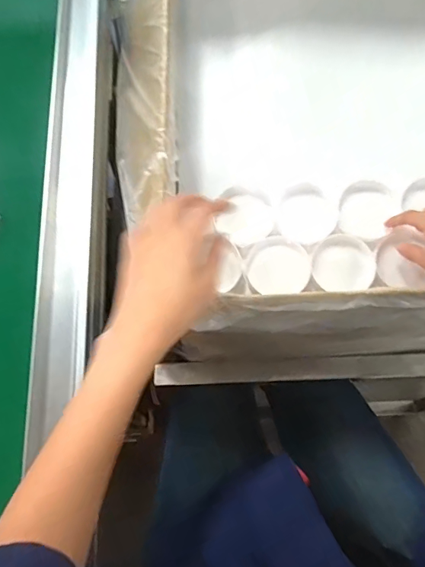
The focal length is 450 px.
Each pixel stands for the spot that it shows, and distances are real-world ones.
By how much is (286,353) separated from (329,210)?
0.618ft

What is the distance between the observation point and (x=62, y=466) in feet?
0.979

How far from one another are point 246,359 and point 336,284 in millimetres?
154

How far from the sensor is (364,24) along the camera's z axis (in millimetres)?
646

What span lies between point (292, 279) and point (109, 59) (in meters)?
0.426

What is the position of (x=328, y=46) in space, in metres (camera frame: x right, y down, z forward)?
(0.173, -0.352, 0.664)

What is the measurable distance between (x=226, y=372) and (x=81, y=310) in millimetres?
226

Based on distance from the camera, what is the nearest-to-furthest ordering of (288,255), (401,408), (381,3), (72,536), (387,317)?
(72,536) < (387,317) < (288,255) < (381,3) < (401,408)

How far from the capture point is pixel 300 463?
0.555m

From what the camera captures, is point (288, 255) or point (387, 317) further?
point (288, 255)

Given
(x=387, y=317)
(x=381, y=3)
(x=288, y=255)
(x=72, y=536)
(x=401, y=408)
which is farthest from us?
(x=401, y=408)

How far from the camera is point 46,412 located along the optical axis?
0.404m

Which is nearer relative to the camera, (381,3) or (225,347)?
(225,347)

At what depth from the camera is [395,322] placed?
490mm

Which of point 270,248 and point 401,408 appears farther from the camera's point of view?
point 401,408

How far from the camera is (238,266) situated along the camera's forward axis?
54.5 cm

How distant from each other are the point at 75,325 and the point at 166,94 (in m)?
0.261

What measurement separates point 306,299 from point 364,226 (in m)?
0.178

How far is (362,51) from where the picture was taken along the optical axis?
65.9 cm

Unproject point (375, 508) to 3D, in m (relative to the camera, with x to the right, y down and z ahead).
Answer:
(0.183, 0.253, 0.501)

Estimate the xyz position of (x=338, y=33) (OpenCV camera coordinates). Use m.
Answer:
(0.185, -0.367, 0.656)

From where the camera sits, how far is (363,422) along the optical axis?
57.6 centimetres

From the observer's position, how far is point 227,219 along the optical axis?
0.564 metres
